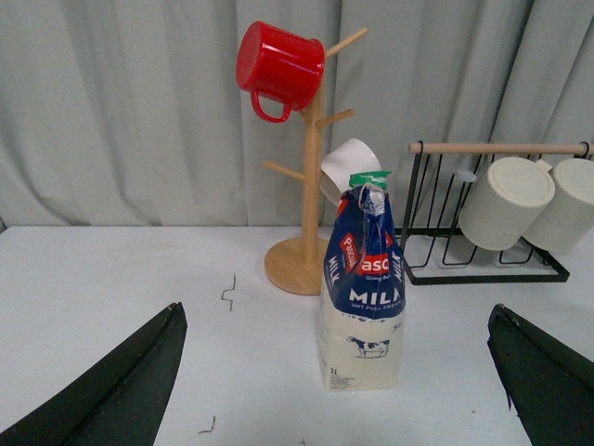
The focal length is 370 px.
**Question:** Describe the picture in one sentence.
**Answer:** A carton stands on a white table in front of a wooden stand with cups on it and a black wire rack holding white cups, with a pale curtain behind and dark gripper fingers at the lower edges.

**Question:** Am I, at my fingertips, closer than 0.1 m to the milk near column 364, row 289?
**Answer:** No

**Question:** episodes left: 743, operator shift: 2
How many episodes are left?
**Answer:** 743 episodes

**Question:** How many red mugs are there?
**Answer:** There is one red mug.

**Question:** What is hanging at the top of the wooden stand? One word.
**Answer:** Mug

